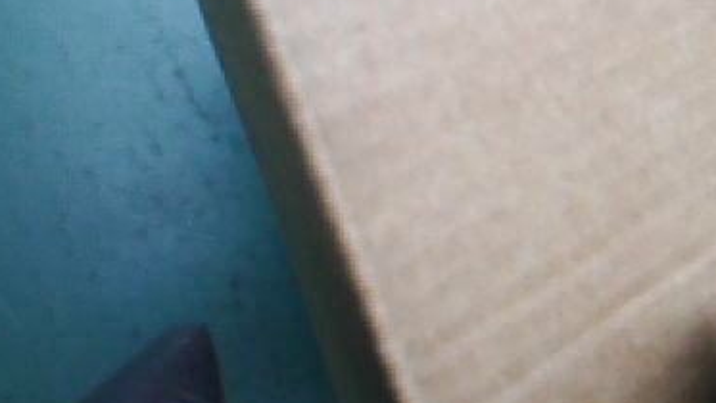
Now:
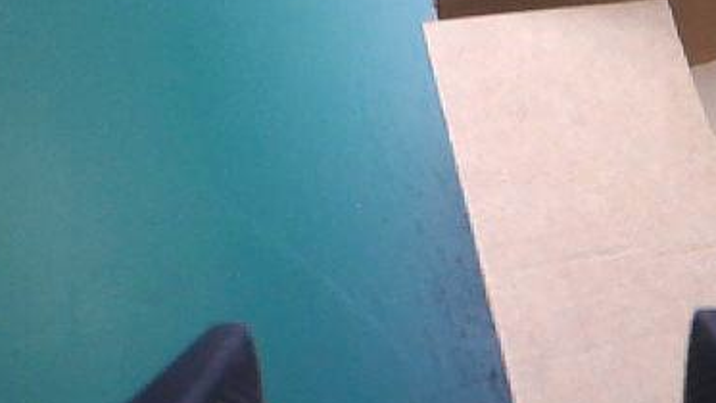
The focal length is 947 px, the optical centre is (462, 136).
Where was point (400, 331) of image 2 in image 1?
[5, 268]
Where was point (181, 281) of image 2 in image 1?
out of view
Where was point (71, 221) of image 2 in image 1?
out of view
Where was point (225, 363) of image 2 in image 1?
on the gripper
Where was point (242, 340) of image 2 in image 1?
on the gripper
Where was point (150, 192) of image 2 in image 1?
out of view
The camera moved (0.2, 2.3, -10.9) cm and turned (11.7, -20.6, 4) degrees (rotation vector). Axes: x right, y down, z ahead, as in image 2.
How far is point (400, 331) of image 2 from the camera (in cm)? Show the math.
In image 1: (5, 268)
Lens distortion: small
With the camera's turn undone = (5, 268) rotated by (-11.7, 20.6, -4) degrees = (381, 471)
Shift in y = 471 - 331 = 140 px
Pixels from centre = 471 - 136 = 335 px
Depth = (focal length * move down - pixels from centre * move ahead) / shift = (947 * 2.3 - 335 * (-10.9)) / 140 = (2178.1 - (-3651.5)) / 140 = 5829.6 / 140 = 41.6 cm
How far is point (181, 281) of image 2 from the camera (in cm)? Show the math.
In image 1: out of view, so can't triangulate
Depth by eye ≈ 43.7 cm
